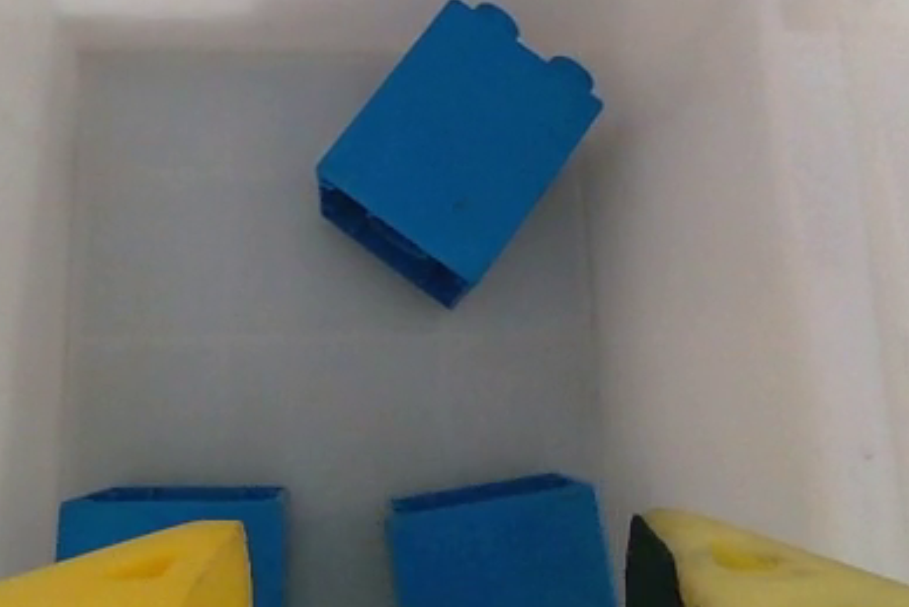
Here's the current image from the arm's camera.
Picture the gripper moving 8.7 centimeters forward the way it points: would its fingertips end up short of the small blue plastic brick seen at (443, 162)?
Nope

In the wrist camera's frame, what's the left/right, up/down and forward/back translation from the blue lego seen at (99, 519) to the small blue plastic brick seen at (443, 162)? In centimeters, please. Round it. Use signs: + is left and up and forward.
-5, +5, +2

